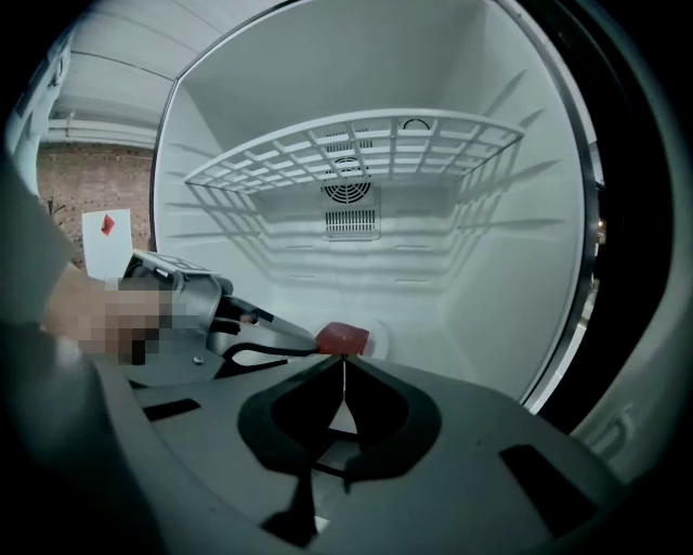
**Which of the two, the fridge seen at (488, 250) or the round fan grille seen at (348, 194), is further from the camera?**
the round fan grille

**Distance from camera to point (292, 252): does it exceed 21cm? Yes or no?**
yes

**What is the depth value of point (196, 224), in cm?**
approx. 16.9cm

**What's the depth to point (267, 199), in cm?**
approx. 28.9cm

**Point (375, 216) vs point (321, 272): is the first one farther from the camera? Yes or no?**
no

